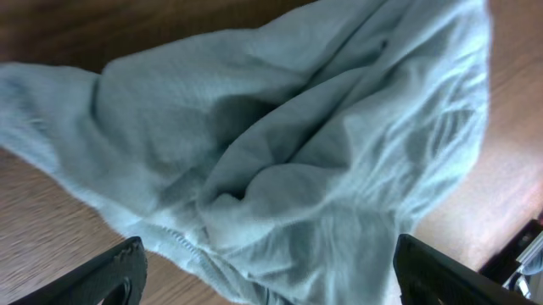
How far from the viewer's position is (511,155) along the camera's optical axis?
34.6 centimetres

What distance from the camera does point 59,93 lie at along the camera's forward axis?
0.089m

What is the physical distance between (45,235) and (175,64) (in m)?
0.099

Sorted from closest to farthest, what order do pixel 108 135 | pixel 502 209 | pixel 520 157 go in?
pixel 108 135 < pixel 520 157 < pixel 502 209

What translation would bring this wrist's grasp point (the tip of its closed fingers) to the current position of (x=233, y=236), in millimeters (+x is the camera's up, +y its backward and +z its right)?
(2, -8, -14)

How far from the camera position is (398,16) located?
12.8 centimetres

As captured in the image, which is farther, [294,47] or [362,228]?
[362,228]

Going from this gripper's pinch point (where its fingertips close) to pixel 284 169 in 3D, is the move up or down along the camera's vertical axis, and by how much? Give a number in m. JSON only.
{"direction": "up", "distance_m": 0.027}

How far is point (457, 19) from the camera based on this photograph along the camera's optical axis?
12.9 centimetres

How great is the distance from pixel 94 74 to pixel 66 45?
2.7 cm

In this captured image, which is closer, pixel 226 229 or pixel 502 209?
pixel 226 229

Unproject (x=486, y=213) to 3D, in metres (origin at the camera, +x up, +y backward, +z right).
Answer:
(-0.080, -0.364, 0.286)

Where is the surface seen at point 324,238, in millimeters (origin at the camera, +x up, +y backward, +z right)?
(-44, -141, 26)

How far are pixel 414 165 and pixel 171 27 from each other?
0.501 ft

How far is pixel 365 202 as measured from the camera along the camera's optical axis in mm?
160

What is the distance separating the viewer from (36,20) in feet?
0.328

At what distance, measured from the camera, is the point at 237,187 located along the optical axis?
0.350 ft

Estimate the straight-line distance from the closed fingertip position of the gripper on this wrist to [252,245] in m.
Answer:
0.027

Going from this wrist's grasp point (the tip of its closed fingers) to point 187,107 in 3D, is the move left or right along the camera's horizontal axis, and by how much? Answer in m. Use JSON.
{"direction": "left", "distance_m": 0.031}

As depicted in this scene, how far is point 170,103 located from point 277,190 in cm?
5.0

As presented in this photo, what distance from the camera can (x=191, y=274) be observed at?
16.7cm

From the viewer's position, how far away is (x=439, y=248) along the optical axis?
1.077 feet

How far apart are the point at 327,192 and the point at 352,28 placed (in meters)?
0.079

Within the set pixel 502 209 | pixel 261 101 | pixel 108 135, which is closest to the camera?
pixel 108 135

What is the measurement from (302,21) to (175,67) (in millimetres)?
59

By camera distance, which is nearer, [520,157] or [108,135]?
[108,135]

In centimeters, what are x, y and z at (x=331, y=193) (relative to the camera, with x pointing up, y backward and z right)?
(-1.5, -10.4, 2.2)
